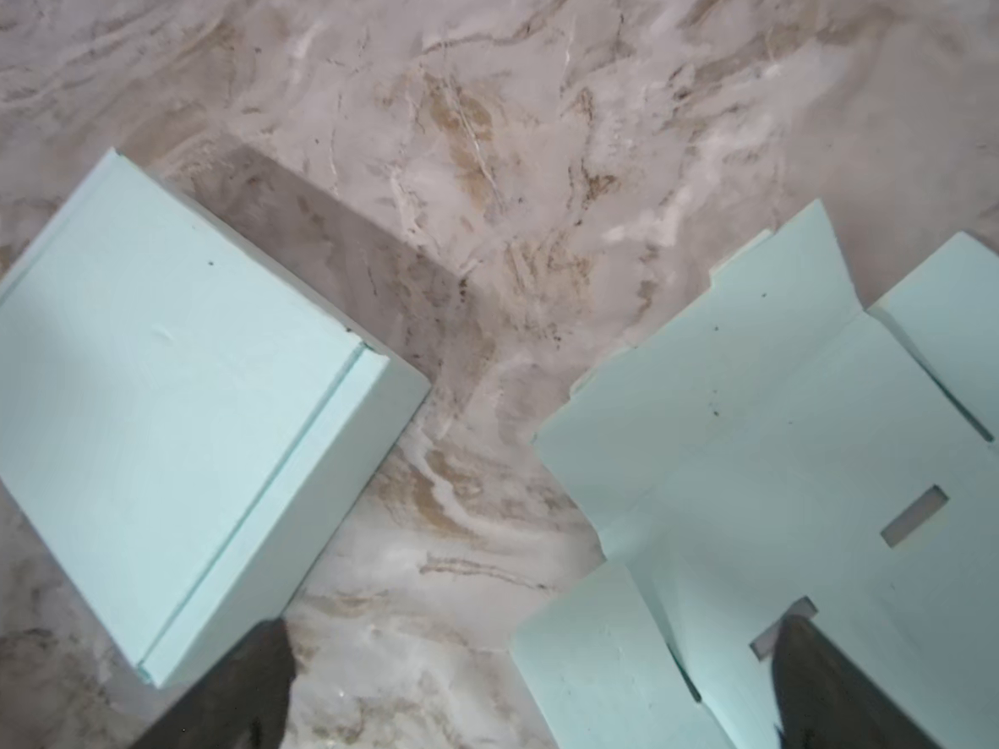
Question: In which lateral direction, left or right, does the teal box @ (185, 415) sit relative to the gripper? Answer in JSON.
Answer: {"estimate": "left"}

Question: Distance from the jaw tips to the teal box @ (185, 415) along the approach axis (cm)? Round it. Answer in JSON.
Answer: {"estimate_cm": 9}

